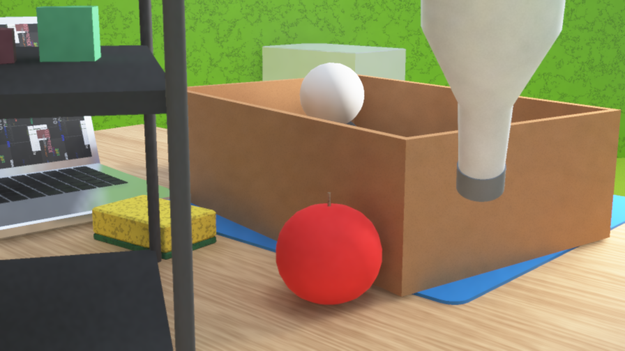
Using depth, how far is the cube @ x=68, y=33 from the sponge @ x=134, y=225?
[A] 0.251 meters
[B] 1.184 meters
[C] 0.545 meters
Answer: [A] 0.251 meters
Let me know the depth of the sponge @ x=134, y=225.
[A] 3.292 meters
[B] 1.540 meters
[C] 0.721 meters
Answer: [C] 0.721 meters
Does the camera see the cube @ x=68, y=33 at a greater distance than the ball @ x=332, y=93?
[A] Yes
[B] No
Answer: [B] No
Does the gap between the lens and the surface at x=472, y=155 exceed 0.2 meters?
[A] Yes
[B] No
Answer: [A] Yes
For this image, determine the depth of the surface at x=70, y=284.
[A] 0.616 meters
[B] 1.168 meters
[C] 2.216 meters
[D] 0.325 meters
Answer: [A] 0.616 meters
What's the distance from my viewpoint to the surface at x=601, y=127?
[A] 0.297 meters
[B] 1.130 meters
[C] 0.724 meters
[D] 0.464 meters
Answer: [C] 0.724 meters
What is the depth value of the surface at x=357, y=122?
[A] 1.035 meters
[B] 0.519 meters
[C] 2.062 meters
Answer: [A] 1.035 meters
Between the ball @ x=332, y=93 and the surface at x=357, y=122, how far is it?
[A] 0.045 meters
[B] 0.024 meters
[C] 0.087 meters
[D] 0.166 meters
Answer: [D] 0.166 meters
